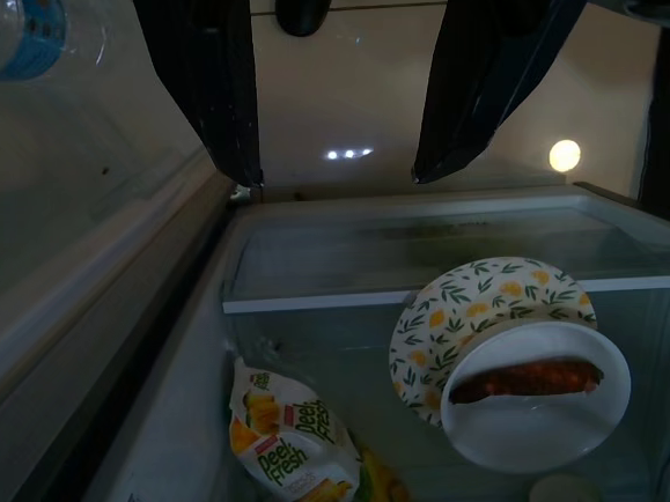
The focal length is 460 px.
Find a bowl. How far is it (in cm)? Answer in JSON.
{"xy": [503, 433], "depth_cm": 31.7}
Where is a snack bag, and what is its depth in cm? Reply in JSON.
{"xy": [288, 438], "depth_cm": 27.0}
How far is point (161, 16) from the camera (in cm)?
6.7
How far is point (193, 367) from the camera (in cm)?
23.4
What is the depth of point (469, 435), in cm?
30.7
